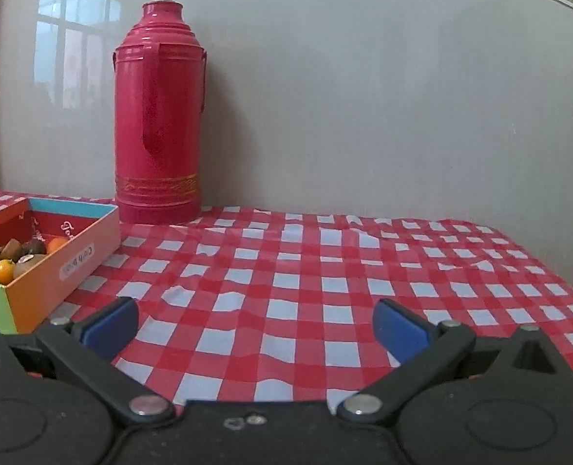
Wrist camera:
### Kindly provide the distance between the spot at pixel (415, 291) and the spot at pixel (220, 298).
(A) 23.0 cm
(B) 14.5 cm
(A)

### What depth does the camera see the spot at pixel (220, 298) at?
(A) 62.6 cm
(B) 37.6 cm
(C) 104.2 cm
(B)

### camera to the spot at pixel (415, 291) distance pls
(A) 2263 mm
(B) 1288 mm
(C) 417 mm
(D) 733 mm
(C)

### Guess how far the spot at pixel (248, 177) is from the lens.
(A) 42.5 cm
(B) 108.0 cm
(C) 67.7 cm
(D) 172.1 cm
(C)

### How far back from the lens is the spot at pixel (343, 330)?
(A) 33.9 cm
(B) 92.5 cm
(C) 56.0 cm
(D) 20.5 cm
(A)

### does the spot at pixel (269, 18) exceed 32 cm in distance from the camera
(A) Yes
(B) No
(A)

